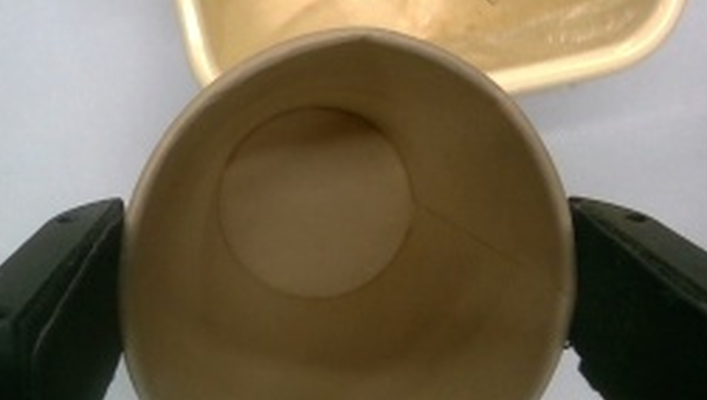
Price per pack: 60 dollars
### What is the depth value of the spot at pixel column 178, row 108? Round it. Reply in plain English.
The spot at pixel column 178, row 108 has a depth from the camera of 32 centimeters.

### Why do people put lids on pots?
A lid traps heat and steam, so food cooks faster and less water boils away.

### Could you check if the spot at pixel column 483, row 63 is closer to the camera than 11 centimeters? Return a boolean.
false

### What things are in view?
A brown cup, part of a yellowish tray, two dark gripper fingers and a pale surface are in view.

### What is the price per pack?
60 dollars

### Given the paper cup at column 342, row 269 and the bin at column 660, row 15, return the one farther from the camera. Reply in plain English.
Of the paper cup at column 342, row 269 and the bin at column 660, row 15, the one sitting further away is the bin.

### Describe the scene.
The camera looks down into an empty, round brown container held between two dark gripper fingers. Behind it, part of a shallow yellowish tray with rounded corners shows at the top. The surface underneath is plain and pale.

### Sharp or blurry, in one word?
Blurry

